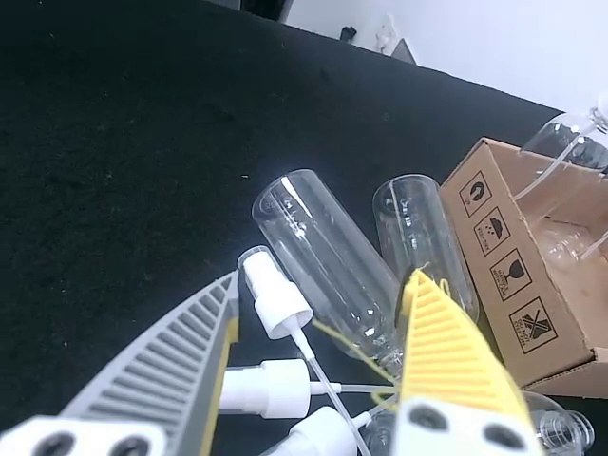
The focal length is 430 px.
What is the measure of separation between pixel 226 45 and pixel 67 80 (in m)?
0.126

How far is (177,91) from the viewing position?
0.281m

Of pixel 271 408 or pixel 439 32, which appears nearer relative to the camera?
pixel 271 408

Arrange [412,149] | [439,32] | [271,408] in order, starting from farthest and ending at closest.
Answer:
[439,32] → [412,149] → [271,408]

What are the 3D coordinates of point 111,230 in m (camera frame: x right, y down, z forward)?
(-0.085, 0.004, 0.204)

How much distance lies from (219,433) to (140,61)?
233 mm

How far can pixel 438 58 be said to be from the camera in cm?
129.0

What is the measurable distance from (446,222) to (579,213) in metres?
0.172

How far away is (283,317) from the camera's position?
184mm

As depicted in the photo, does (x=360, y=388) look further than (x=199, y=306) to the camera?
Yes

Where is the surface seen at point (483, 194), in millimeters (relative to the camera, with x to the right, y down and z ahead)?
(118, -17, 269)

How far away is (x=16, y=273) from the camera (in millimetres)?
177

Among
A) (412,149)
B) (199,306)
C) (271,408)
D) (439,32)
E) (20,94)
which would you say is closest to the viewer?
(199,306)

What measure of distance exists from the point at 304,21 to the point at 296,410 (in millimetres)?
1812

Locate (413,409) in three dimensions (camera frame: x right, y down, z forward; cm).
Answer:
(2.1, 3.3, 7.5)

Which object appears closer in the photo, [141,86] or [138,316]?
[138,316]

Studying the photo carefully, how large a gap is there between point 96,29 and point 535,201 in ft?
1.090

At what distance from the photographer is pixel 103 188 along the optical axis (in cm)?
21.6

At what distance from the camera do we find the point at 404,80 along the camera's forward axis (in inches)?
15.85

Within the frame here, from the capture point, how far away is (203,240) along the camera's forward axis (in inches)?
8.60

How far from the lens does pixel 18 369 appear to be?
0.516ft

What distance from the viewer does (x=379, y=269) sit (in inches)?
7.76

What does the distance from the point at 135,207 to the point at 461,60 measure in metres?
1.198
